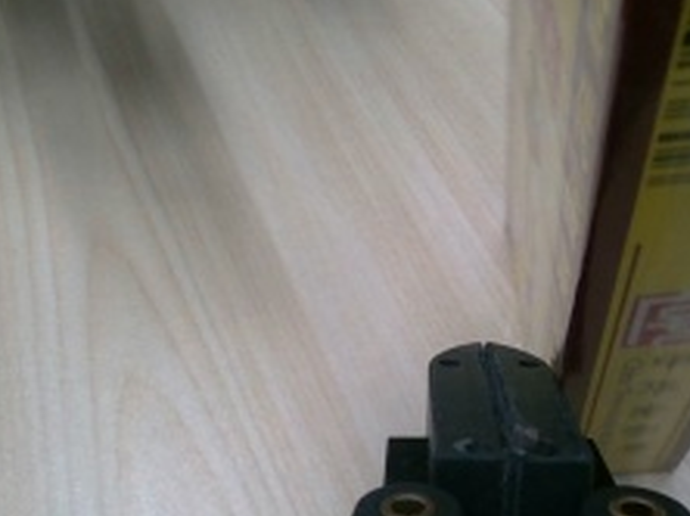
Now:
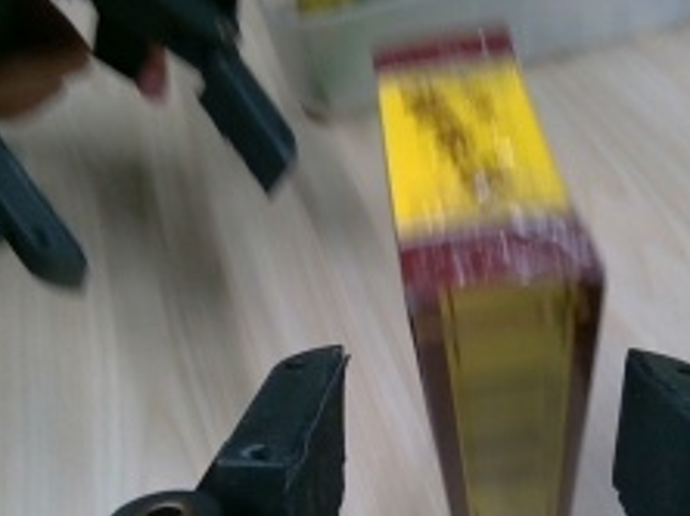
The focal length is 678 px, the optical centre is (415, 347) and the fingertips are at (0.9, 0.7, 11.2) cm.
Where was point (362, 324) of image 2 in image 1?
[378, 118]
